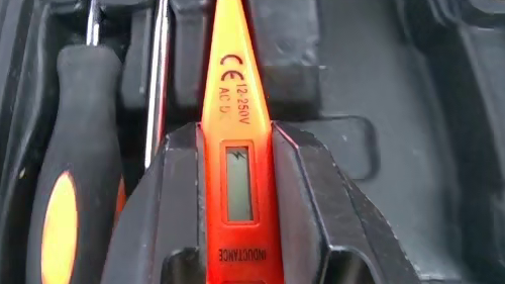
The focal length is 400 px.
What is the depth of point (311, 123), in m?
0.117
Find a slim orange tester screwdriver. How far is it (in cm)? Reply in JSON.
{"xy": [228, 103], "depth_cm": 9.4}
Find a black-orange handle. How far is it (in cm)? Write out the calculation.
Pixel: (67, 216)
Opposite edges: (35, 195), (115, 209)
Size in pixels = sqrt((115 - 35)**2 + (209 - 195)**2) = 81 px
True size ~ 2.1 cm
Depth = focal length * true size / size in pixels = 400 * 2.1 / 81 = 10.4 cm
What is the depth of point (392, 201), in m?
0.109
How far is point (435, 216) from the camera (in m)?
0.107
